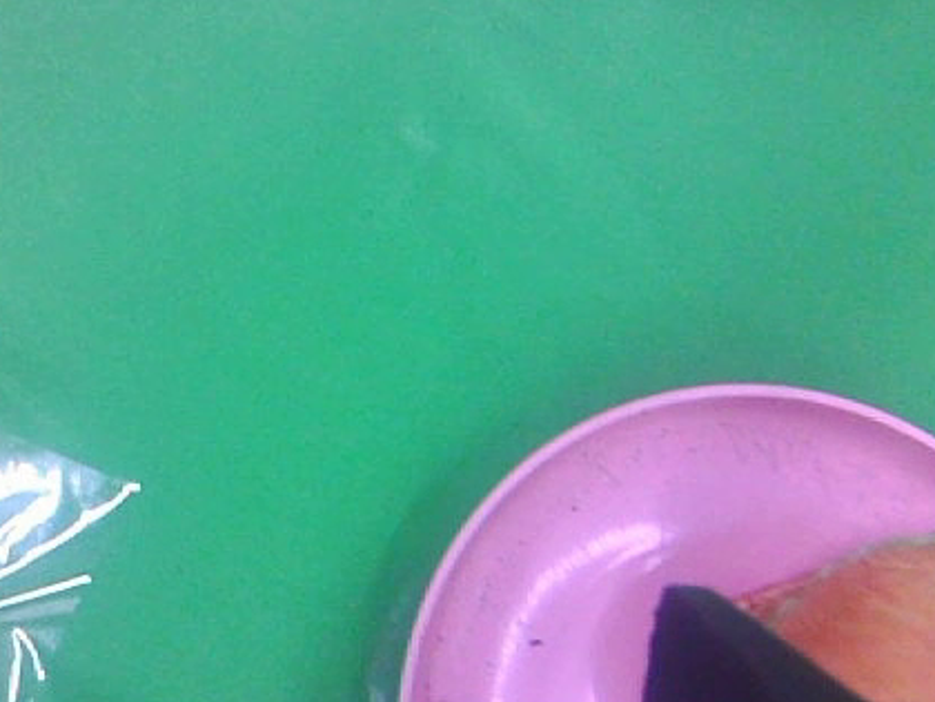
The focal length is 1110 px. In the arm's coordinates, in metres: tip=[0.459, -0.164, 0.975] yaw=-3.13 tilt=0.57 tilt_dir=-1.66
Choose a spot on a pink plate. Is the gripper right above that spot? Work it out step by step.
Pink plate: pixel (726, 486)
Going straight down, the gripper lands at: (258, 616)
Error right in the image: about 0.143 m
Error up in the image: about 0.038 m
Image right, in the arm's axes = (cos(yaw), sin(yaw)) = (cos(-3.13), sin(-3.13)) = (-1.000, -0.012)
Image up, in the arm's axes = (-sin(yaw), cos(yaw)) = (0.012, -1.000)
Move = error right * image right + error up * image up = 0.143 * (-1.000, -0.012) + 0.038 * (0.012, -1.000) = (-0.143, -0.040) m
Goal = tip + move = (0.459, -0.164) + (-0.143, -0.040) = (0.316, -0.204) m
Length of the move = sqrt((-0.143)^2 + (-0.040)^2) = 0.148 m
Lined up (within 0.02 m)? 0.148 >= 0.02, so no
